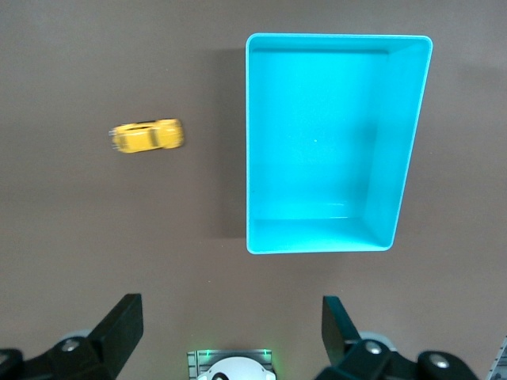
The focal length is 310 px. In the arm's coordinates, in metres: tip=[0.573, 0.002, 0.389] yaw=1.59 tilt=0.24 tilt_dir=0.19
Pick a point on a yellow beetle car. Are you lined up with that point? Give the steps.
Yellow beetle car: pixel (147, 137)
Spot straight below the gripper: (237, 147)
Gap right in the image: about -0.142 m
Gap up in the image: about 0.026 m
Image right, in the arm's axes = (cos(yaw), sin(yaw)) = (cos(1.59), sin(1.59)) = (-0.019, 1.000)
Image up, in the arm's axes = (-sin(yaw), cos(yaw)) = (-1.000, -0.019)
Move = gap right * image right + gap up * image up = -0.142 * (-0.019, 1.000) + 0.026 * (-1.000, -0.019) = (-0.023, -0.142) m
Goal = tip + move = (0.573, 0.002) + (-0.023, -0.142) = (0.550, -0.140) m
Length of the move = sqrt((-0.023)^2 + (-0.142)^2) = 0.144 m
Lined up (within 0.02 m)? 0.144 >= 0.02, so no
